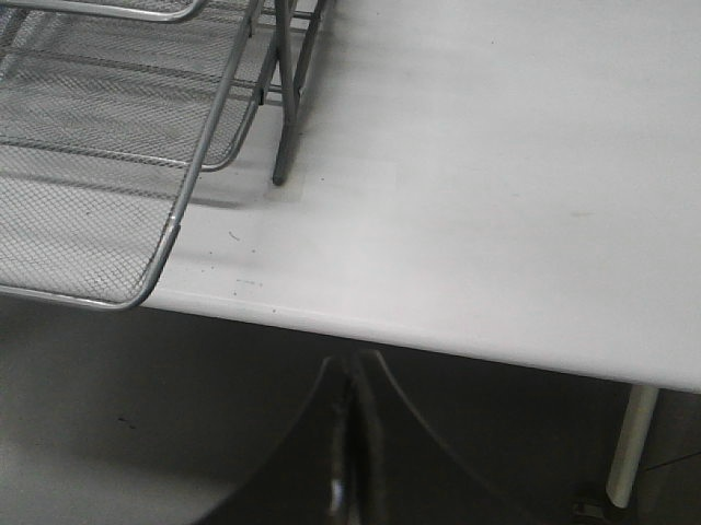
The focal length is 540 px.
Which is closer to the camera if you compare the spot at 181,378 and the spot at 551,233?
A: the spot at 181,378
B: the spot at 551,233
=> B: the spot at 551,233
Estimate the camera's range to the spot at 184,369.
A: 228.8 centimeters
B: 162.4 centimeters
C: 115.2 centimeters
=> C: 115.2 centimeters
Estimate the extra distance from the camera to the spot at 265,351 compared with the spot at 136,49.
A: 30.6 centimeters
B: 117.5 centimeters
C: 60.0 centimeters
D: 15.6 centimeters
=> C: 60.0 centimeters
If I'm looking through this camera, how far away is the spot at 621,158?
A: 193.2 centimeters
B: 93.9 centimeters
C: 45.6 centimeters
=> C: 45.6 centimeters
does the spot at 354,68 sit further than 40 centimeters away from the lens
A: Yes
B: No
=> A: Yes
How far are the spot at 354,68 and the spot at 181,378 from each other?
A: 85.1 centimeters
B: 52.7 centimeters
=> A: 85.1 centimeters
